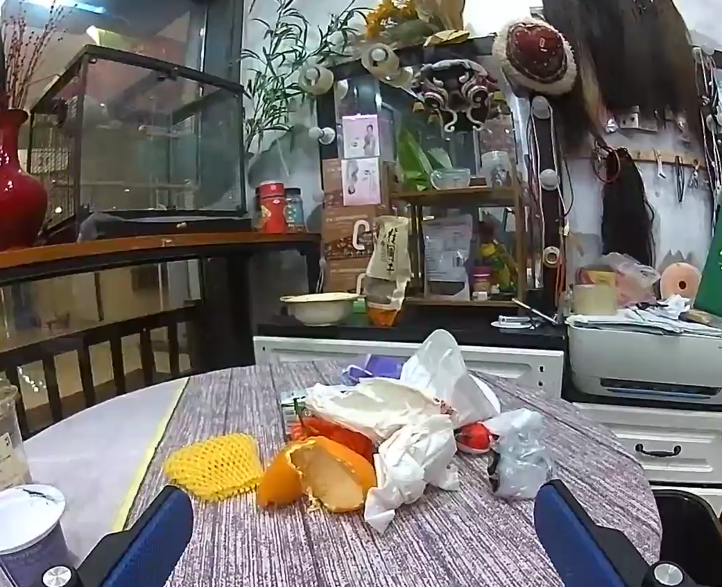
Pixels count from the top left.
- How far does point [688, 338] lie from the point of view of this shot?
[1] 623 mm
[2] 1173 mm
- [1]
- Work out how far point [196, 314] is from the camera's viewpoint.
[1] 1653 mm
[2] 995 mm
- [1]
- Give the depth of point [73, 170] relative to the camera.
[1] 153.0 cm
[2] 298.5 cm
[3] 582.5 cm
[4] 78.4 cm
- [4]
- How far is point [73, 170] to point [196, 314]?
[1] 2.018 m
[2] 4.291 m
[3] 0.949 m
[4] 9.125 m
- [3]
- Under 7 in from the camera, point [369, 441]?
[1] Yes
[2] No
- [2]
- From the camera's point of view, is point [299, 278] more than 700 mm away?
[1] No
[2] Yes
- [2]
